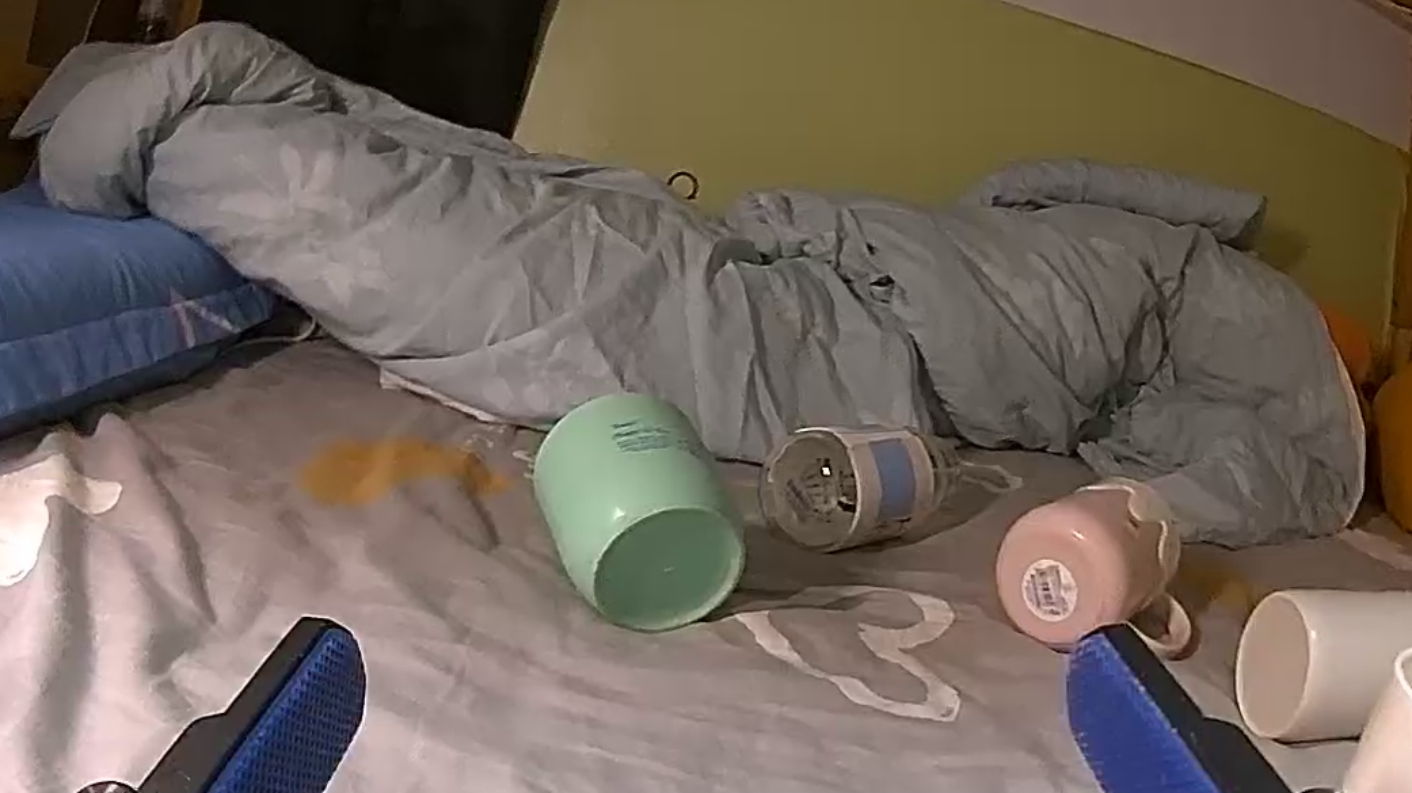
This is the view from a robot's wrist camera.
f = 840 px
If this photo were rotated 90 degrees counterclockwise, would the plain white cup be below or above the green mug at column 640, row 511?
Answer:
above
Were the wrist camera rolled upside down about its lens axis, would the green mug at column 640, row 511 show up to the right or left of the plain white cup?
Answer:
right
